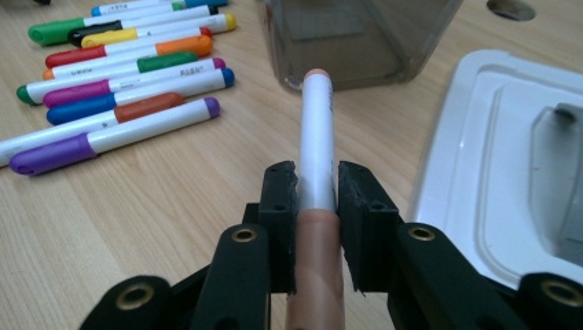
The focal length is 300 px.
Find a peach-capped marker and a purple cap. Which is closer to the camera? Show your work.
Peach-capped marker: at (127, 113), depth ≈ 21.0 cm
Purple cap: at (41, 160), depth ≈ 18.8 cm
Depths: 18.8 < 21.0
Closer: purple cap
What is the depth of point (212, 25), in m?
0.279
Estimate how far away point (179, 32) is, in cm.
26.6
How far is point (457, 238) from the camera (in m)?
0.168
